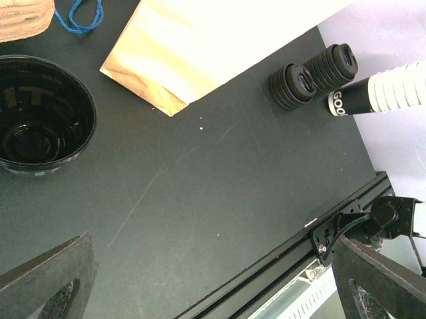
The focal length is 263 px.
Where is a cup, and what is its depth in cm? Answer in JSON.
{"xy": [40, 116], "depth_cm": 26.5}
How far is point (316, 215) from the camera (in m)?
0.516
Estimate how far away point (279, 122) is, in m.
0.522
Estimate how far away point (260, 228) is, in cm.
42.6
